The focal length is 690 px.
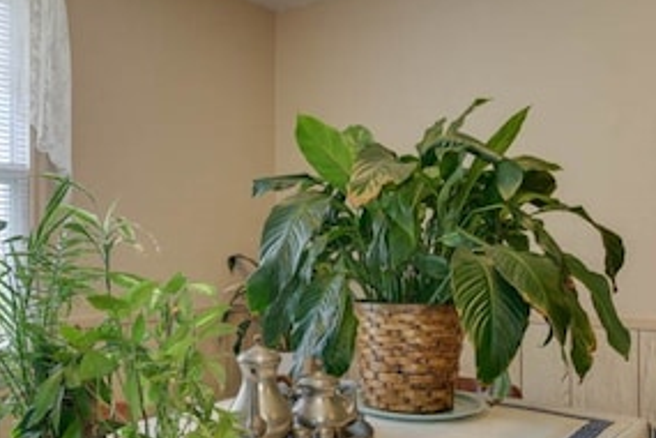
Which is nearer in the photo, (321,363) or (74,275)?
(74,275)

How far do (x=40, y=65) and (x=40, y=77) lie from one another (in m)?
0.04

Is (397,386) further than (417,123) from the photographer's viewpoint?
No

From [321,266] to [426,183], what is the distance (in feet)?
1.01

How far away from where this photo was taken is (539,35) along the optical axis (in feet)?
9.40

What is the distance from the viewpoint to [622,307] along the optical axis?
2687mm

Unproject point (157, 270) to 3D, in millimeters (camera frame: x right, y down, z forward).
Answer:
(-721, 218, 2812)

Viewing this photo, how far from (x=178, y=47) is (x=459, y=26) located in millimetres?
1174

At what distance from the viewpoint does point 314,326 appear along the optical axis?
1.47m

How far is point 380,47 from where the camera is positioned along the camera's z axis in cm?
322

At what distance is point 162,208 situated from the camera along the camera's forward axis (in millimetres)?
2829

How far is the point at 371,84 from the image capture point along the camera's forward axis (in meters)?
3.24

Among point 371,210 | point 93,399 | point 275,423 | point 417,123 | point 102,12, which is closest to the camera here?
point 93,399

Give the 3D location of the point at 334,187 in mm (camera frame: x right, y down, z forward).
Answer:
(5, -71, 1657)

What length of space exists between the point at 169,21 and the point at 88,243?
2.15m

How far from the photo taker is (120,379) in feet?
2.98

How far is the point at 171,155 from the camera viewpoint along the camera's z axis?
2.89 m

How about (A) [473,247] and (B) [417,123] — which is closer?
(A) [473,247]

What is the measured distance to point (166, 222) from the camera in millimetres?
2852

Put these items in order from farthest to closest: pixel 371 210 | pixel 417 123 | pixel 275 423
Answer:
pixel 417 123 > pixel 371 210 > pixel 275 423

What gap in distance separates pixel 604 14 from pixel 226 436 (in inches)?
93.6

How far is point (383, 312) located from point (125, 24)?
5.69 ft

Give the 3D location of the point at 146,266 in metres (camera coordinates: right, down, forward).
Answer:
(-0.76, 0.20, 2.77)
